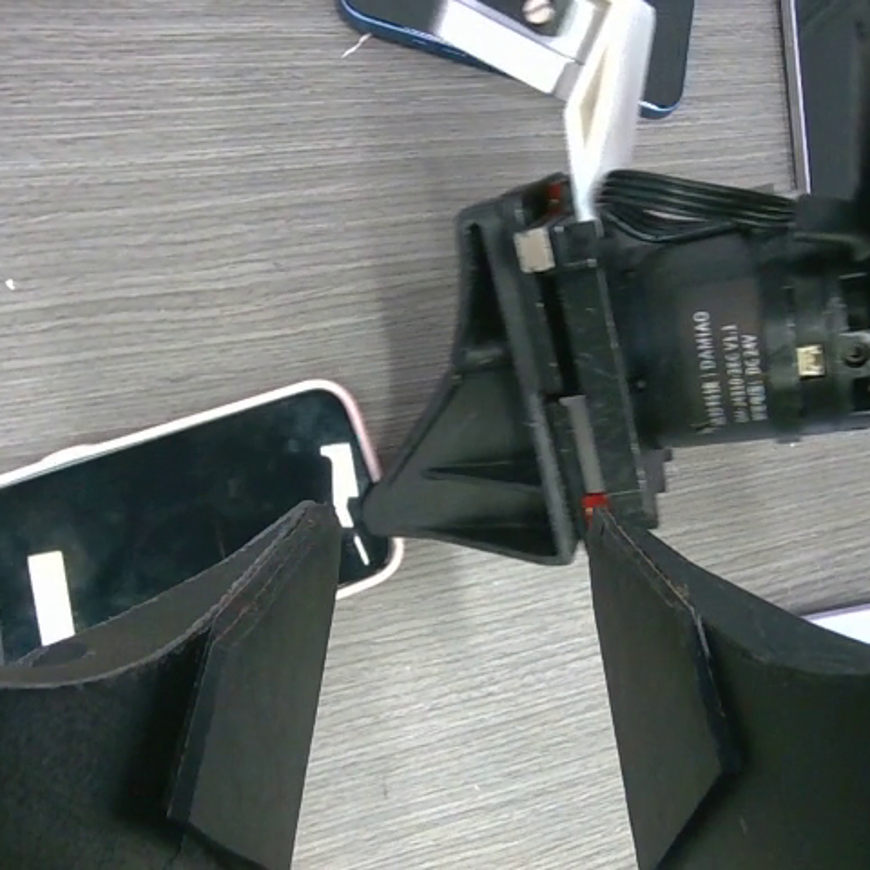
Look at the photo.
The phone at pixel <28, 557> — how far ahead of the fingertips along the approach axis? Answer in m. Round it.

0.03 m

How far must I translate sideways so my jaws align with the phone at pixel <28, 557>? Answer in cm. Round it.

left by 14 cm

